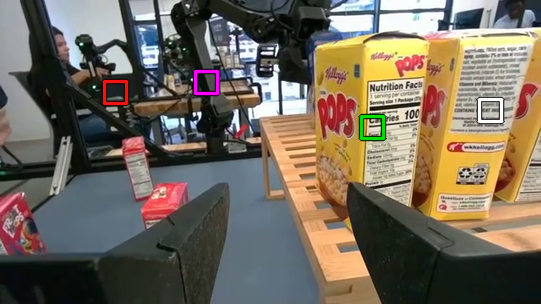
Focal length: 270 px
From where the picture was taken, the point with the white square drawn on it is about 154 mm away.
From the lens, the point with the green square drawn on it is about 155 mm away.
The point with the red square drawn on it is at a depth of 1887 mm.
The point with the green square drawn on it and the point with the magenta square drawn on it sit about 606 mm from each other.
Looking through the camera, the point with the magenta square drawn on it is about 697 mm away.
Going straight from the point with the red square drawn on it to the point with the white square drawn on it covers 2138 mm.
